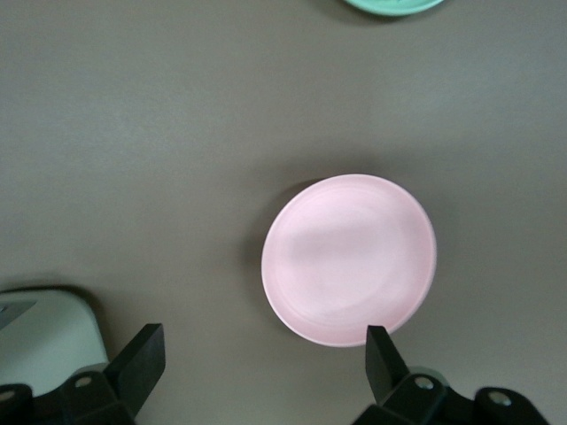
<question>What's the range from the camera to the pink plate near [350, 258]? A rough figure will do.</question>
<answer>40 cm</answer>
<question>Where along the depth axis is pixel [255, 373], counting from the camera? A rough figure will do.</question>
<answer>42 cm</answer>
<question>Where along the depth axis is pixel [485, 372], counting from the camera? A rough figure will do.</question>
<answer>46 cm</answer>
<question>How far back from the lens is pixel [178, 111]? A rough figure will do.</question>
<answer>35 cm</answer>
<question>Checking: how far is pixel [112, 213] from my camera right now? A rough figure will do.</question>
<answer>36 cm</answer>
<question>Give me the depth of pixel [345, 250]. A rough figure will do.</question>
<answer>40 cm</answer>
